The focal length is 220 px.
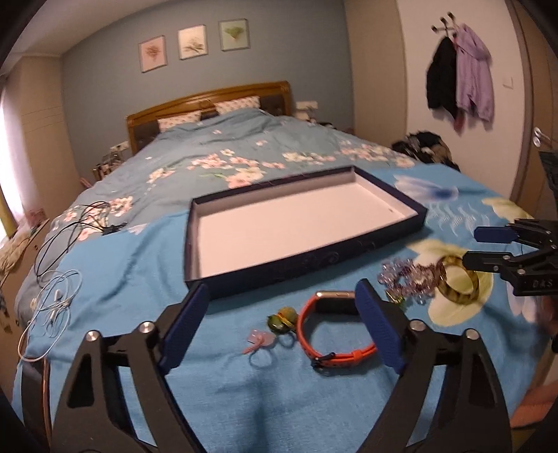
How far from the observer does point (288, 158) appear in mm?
892

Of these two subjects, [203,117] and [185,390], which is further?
[203,117]

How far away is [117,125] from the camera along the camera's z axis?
1680mm

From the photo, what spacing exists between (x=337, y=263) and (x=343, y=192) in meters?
0.175

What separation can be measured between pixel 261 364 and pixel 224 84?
2.406 m

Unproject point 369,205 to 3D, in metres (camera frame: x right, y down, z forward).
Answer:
(0.138, -0.031, 0.315)

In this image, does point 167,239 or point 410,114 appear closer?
point 167,239

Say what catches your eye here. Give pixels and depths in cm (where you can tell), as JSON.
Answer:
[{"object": "wooden headboard", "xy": [209, 101], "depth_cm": 183.8}, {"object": "purple bead bracelet", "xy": [407, 278]}, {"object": "shallow dark-blue tray", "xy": [303, 265], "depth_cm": 20.5}, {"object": "bangle", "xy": [456, 285]}, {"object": "orange watch", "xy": [334, 352]}, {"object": "wall", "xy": [460, 76]}]

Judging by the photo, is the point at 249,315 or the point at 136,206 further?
the point at 136,206

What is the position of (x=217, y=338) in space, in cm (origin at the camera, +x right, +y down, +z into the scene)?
(-5.3, 9.6, 15.7)

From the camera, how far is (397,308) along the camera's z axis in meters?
0.078

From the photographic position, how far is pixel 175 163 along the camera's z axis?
805 mm

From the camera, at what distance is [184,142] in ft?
4.373

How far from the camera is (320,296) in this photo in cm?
16.4

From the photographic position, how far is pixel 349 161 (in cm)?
76.4

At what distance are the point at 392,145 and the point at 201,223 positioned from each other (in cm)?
182.1

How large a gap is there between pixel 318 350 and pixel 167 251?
0.735ft

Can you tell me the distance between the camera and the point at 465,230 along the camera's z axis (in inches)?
9.16
